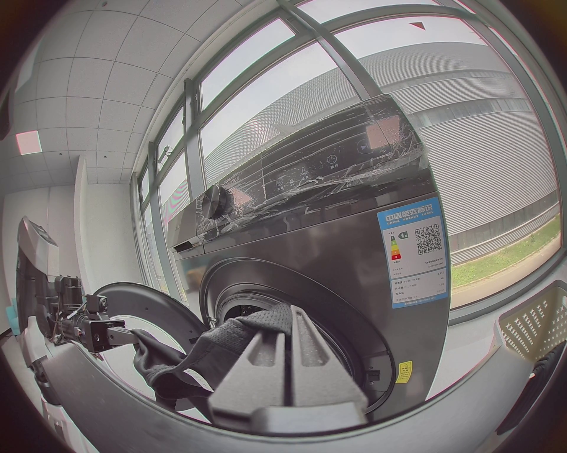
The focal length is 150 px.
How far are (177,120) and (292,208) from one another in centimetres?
256.8

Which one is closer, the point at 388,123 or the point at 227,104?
the point at 388,123

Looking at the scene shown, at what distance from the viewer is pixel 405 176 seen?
119 millimetres

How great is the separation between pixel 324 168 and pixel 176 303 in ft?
1.456

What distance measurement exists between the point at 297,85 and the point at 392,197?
1.149 meters

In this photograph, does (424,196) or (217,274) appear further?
(217,274)

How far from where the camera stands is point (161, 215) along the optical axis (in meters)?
2.065

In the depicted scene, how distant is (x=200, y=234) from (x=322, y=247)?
0.236 m

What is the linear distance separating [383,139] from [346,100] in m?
0.864

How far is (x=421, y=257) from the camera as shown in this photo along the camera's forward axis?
0.120m

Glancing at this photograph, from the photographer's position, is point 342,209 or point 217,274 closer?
point 342,209

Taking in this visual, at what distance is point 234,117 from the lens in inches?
43.99

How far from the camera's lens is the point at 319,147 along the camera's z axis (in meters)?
0.158

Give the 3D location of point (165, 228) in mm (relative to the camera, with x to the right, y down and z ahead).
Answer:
(-1809, 28, 1983)

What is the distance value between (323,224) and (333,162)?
68 mm

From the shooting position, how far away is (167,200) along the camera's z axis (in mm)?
1872

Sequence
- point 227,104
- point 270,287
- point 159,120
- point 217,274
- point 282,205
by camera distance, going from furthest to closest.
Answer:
point 159,120 → point 227,104 → point 217,274 → point 270,287 → point 282,205

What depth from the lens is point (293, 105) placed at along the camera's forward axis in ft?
2.763

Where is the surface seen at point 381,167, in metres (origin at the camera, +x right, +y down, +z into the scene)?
(0.092, -0.055, 0.125)

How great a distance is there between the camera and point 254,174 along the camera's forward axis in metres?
0.210

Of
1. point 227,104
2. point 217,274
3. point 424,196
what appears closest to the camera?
point 424,196

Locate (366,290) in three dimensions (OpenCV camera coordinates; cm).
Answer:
(9.1, 7.2, 15.1)

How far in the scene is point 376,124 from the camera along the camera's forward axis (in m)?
0.124
